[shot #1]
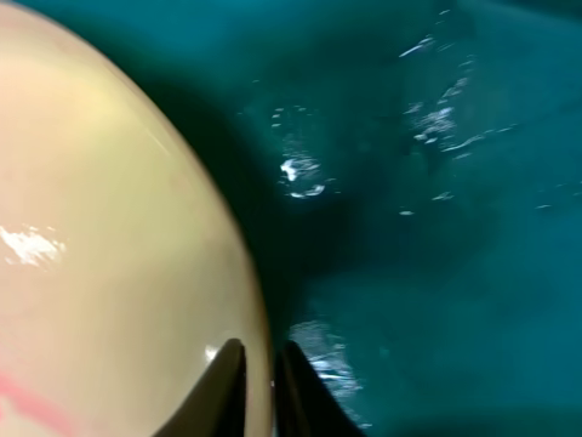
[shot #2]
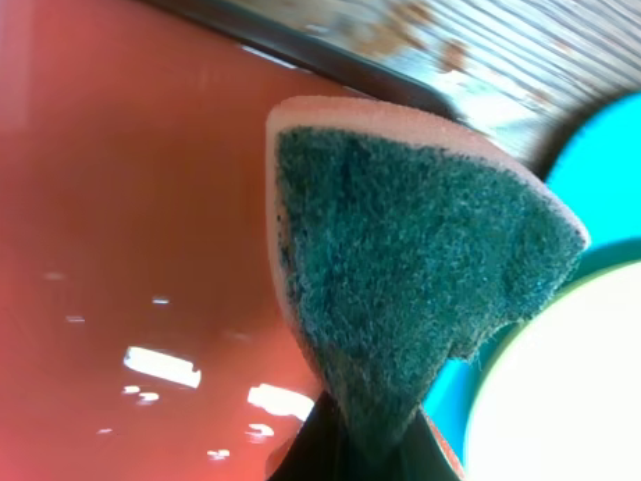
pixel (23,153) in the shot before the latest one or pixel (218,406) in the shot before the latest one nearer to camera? Pixel (218,406) in the shot before the latest one.
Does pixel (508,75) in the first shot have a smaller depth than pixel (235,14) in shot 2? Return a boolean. True
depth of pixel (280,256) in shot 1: 120 millimeters.
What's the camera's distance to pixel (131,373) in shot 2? 210 millimeters.
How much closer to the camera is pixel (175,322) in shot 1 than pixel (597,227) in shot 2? 75 millimeters.
